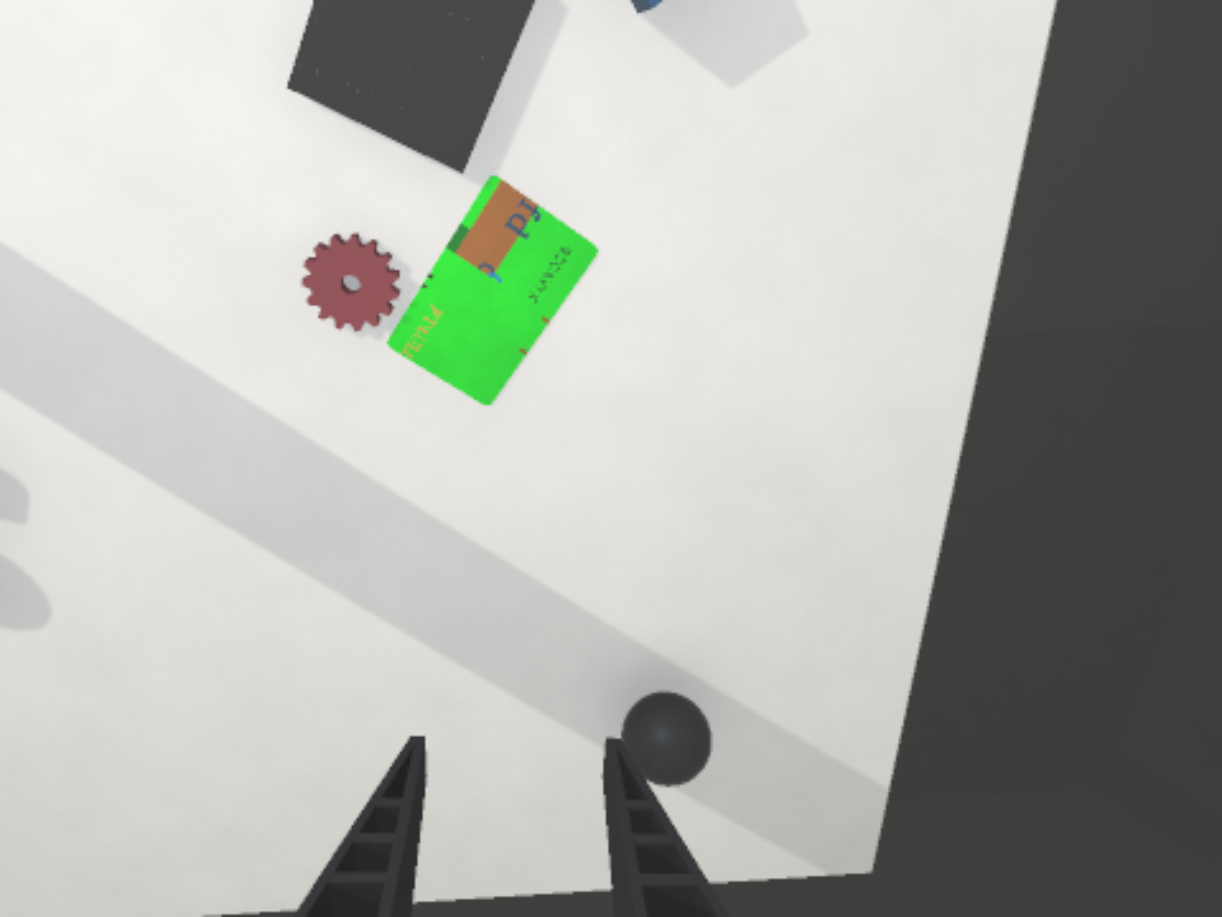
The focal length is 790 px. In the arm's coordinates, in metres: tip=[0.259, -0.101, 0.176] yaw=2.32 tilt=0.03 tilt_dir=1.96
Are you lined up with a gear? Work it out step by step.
Gear: pixel (362, 268)
Going straight down, the gripper lands at: (507, 332)
Error right in the picture ≈ -0.059 m
Error up in the picture ≈ 0.029 m
Picture right, in the arm's axes = (cos(yaw), sin(yaw)) = (cos(2.32), sin(2.32)) = (-0.681, 0.732)
Picture up, in the arm's axes = (-sin(yaw), cos(yaw)) = (-0.732, -0.681)
Move = error right × picture right + error up × picture up = -0.059 × (-0.681, 0.732) + 0.029 × (-0.732, -0.681) = (0.019, -0.063) m
Goal = tip + move = (0.259, -0.101) + (0.019, -0.063) = (0.278, -0.164) m
Distance to move = √(0.019² + (-0.063)²) = 0.066 m
Lined up (within 0.02 m)? 0.066 ≥ 0.02, so no
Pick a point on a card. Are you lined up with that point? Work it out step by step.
Card: pixel (492, 291)
Going straight down, the gripper lands at: (507, 332)
Error right in the picture ≈ -0.006 m
Error up in the picture ≈ 0.018 m
Picture right, in the arm's axes = (cos(yaw), sin(yaw)) = (cos(2.32), sin(2.32)) = (-0.681, 0.732)
Picture up, in the arm's axes = (-sin(yaw), cos(yaw)) = (-0.732, -0.681)
Move = error right × picture right + error up × picture up = -0.006 × (-0.681, 0.732) + 0.018 × (-0.732, -0.681) = (-0.009, -0.017) m
Goal = tip + move = (0.259, -0.101) + (-0.009, -0.017) = (0.250, -0.118) m
Distance to move = √((-0.009)² + (-0.017)²) = 0.019 m
Lined up (within 0.02 m)? 0.019 < 0.02, so yes
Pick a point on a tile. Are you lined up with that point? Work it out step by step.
Tile: pixel (411, 67)
Going straight down, the gripper lands at: (507, 332)
Error right in the picture ≈ -0.036 m
Error up in the picture ≈ 0.103 m
Picture right, in the arm's axes = (cos(yaw), sin(yaw)) = (cos(2.32), sin(2.32)) = (-0.681, 0.732)
Picture up, in the arm's axes = (-sin(yaw), cos(yaw)) = (-0.732, -0.681)
Move = error right × picture right + error up × picture up = -0.036 × (-0.681, 0.732) + 0.103 × (-0.732, -0.681) = (-0.051, -0.096) m
Goal = tip + move = (0.259, -0.101) + (-0.051, -0.096) = (0.208, -0.197) m
Distance to move = √((-0.051)² + (-0.096)²) = 0.109 m
Lined up (within 0.02 m)? 0.109 ≥ 0.02, so no
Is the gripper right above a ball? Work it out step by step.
Ball: pixel (668, 737)
Going straight down, the gripper lands at: (507, 332)
Error right in the picture ≈ 0.082 m
Error up in the picture ≈ -0.199 m
Picture right, in the arm's axes = (cos(yaw), sin(yaw)) = (cos(2.32), sin(2.32)) = (-0.681, 0.732)
Picture up, in the arm's axes = (-sin(yaw), cos(yaw)) = (-0.732, -0.681)
Move = error right × picture right + error up × picture up = 0.082 × (-0.681, 0.732) + (-0.199) × (-0.732, -0.681) = (0.090, 0.196) m
Goal = tip + move = (0.259, -0.101) + (0.090, 0.196) = (0.349, 0.095) m
Distance to move = √(0.090² + 0.196²) = 0.216 m
Lined up (within 0.02 m)? 0.216 ≥ 0.02, so no
